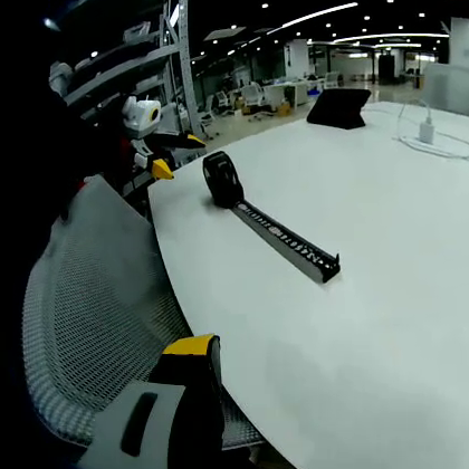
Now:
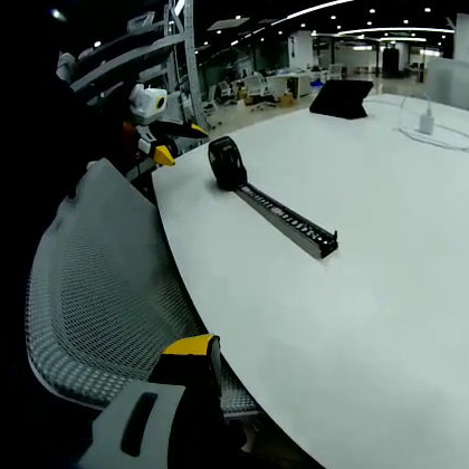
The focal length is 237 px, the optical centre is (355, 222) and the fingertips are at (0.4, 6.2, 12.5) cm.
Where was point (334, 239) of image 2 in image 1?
[336, 262]
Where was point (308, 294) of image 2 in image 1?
[310, 321]
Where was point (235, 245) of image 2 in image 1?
[232, 268]
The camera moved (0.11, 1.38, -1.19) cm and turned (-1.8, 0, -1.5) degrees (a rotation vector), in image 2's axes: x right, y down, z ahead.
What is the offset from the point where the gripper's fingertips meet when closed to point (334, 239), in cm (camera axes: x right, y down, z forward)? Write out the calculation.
In image 1: (336, 262)
Lens distortion: small
Without the rotation = (336, 262) rotated by (1.8, 0, 1.5) degrees = (335, 254)
Parallax in y = 254 − 239 = 15 px
Pixels from centre = 254 − 222 = 32 px
Depth = (focal length × move down − pixels from centre × move ahead) / parallax = (237 × 1.38 − 32 × (-1.19)) / 15 = (327.06 − (-38.08)) / 15 = 365.14 / 15 = 24.3 cm
Right of the camera = (x − centre x) × depth / focal length = (334 − 355) × 24.3 / 237 = -2.2 cm
Down from the camera = (y − centre y) × depth / focal length = (239 − 222) × 24.3 / 237 = 1.7 cm
From the fingertips = (right, down, depth) − fingertips = (-2.2, 1.7, 24.3) − (0.4, 6.2, 12.5) = (-2.6, -4.5, 11.8) cm
Is that point where the fingertips would close? no
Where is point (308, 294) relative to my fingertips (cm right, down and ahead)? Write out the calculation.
In image 1: (310, 321)
Lens distortion: too large to triangulate
Depth by eye ≈ 21.1 cm
Right of the camera ≈ -4.3 cm
Down from the camera ≈ 6.7 cm
From the fingertips = (right, down, depth) − fingertips = (-4.3, 6.7, 21.1) − (0.4, 6.2, 12.5) = (-4.7, 0.5, 8.6) cm
Is that point where the fingertips would close? no
